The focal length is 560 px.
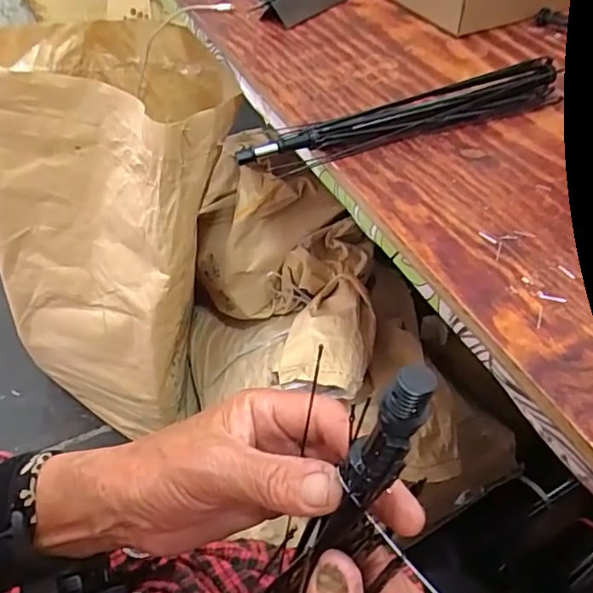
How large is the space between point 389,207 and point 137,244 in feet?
1.494

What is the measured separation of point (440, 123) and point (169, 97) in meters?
0.613

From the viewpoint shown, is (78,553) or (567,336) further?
(567,336)

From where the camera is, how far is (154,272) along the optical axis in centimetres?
80.4

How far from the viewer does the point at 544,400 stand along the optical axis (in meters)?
0.340

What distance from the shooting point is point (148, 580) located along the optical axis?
44.0 cm

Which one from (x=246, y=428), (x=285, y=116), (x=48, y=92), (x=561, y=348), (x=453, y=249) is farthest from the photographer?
(x=48, y=92)

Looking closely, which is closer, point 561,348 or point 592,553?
point 561,348

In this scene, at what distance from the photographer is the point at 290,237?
2.794 feet

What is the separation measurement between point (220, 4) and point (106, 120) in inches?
9.43

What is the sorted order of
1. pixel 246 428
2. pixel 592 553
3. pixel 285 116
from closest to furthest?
1. pixel 246 428
2. pixel 285 116
3. pixel 592 553

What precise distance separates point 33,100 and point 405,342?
1.913 feet

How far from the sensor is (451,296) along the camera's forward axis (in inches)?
15.60

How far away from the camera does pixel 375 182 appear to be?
49.3 cm

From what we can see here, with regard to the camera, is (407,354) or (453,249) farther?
(407,354)

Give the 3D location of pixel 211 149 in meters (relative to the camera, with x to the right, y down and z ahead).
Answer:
(-0.110, -0.191, 0.727)

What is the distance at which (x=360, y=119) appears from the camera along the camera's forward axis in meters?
0.527

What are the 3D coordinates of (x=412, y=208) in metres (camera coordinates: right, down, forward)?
(0.096, -0.073, 0.461)

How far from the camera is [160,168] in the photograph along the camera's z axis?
0.688m

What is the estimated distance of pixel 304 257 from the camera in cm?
83.2

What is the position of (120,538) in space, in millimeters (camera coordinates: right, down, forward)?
(-86, 119, 275)

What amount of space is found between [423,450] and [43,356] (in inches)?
28.72

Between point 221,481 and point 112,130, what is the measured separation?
62.7 centimetres
